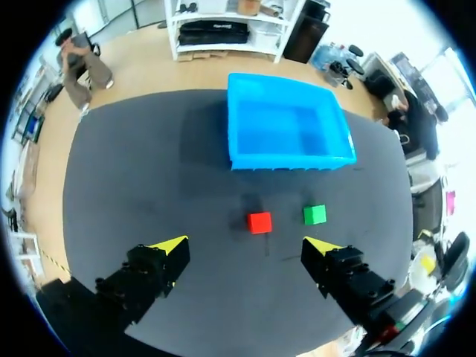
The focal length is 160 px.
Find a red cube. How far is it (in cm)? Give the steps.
Pixel: (260, 223)
Edges: (248, 224), (271, 221)
Size in the image = √((271 − 248)² + (224 − 221)²) = 23 px
Actual size ≈ 3.3 cm
Depth = focal length × actual size ÷ size in the image = 160 × 3.3 ÷ 23 = 23.0 cm
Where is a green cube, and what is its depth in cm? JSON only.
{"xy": [314, 213], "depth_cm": 24.0}
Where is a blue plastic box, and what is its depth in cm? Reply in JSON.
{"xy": [288, 123], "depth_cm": 29.8}
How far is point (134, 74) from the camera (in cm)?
105.0
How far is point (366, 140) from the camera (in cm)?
35.0
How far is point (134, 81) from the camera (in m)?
1.03
